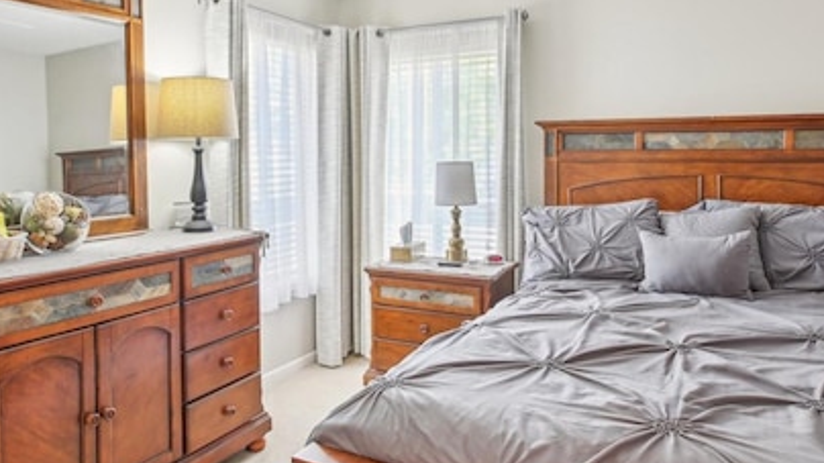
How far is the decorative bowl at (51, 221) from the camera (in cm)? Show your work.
Edges: (19, 221), (91, 221)
True span: about 28.0 cm
Span in the image = 91 - 19 = 72 px
Focal length: about 590 px
Depth = focal length * true span / span in the image = 590 * 28.0 / 72 = 229.4 cm
